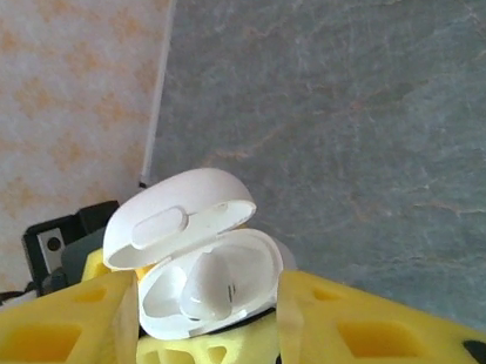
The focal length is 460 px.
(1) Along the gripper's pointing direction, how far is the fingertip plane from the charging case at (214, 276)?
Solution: 0.015 metres
